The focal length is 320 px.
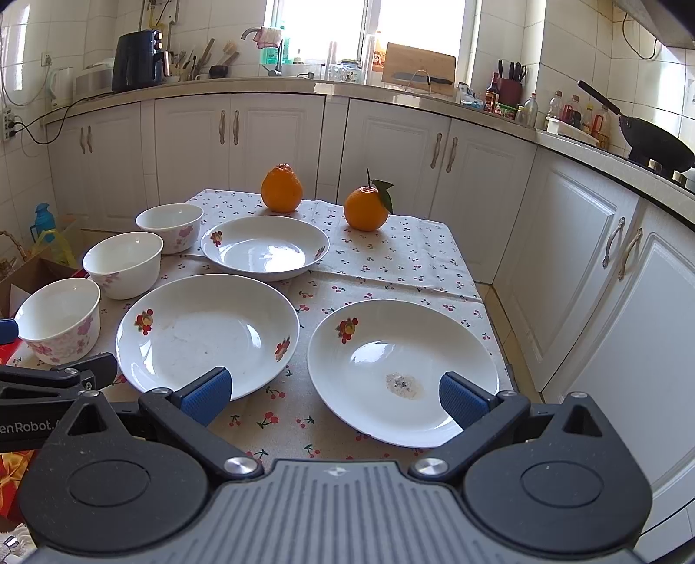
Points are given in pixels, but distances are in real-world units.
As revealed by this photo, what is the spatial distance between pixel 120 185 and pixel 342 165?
108.7 cm

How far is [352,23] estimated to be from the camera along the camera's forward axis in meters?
1.231

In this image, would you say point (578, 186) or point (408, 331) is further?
point (578, 186)

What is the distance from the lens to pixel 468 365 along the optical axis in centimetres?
30.3

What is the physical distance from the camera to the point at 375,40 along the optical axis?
1218mm

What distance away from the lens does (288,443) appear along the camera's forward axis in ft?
0.766

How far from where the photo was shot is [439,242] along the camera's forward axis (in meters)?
0.598

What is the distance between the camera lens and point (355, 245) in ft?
1.748

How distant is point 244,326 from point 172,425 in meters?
0.269

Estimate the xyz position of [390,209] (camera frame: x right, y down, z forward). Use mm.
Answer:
(93, -156, 551)

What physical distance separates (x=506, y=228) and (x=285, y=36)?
57.11 inches

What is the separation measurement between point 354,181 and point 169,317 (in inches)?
40.46

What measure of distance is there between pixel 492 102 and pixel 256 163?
1.150 metres

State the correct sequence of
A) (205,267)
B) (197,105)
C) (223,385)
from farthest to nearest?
(197,105), (205,267), (223,385)

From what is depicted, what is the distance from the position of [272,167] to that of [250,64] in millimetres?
735

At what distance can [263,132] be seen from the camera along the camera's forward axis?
110.8 centimetres

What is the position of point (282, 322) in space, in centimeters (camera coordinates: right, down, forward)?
(-5.5, 2.4, 32.0)

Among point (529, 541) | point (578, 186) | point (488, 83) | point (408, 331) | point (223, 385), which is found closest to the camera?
point (529, 541)

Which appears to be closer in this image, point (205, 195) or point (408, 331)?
point (408, 331)

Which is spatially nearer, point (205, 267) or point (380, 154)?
point (205, 267)

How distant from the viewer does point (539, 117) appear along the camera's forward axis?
3.532ft

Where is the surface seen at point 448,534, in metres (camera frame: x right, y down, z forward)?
(0.017, 0.037, 0.038)

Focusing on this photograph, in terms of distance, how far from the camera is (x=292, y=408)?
263 mm
